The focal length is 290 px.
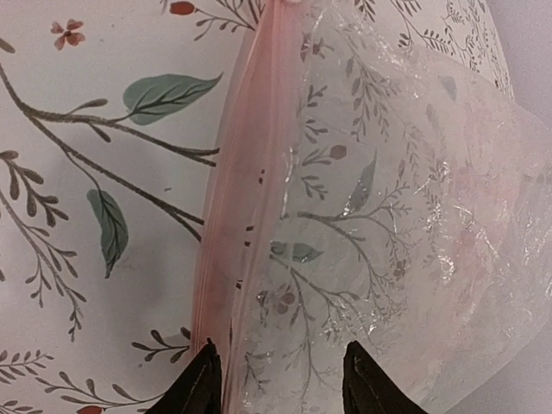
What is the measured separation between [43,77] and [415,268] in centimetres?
21.6

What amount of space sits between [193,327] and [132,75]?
8.9 cm

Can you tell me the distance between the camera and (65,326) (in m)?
0.074

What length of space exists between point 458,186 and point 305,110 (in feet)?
0.524

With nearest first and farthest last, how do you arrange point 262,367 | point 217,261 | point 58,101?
point 58,101 < point 217,261 < point 262,367

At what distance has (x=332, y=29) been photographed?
11.2 cm

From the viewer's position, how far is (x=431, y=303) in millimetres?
210

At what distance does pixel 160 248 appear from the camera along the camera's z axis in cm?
9.0

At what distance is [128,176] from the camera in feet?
0.264

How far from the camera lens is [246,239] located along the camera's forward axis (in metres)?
0.107

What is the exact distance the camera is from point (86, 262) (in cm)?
7.7

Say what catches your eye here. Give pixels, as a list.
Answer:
- clear zip-top bag (397, 216)

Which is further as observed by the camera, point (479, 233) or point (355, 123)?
point (479, 233)

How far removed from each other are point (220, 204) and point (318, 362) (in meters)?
0.105

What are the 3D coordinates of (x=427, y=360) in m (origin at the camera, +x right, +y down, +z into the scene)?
(0.150, 0.155, 0.240)

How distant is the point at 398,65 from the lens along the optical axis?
0.140 metres

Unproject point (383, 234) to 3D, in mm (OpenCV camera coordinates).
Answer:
(57, 16, 152)

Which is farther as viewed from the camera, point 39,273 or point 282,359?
point 282,359
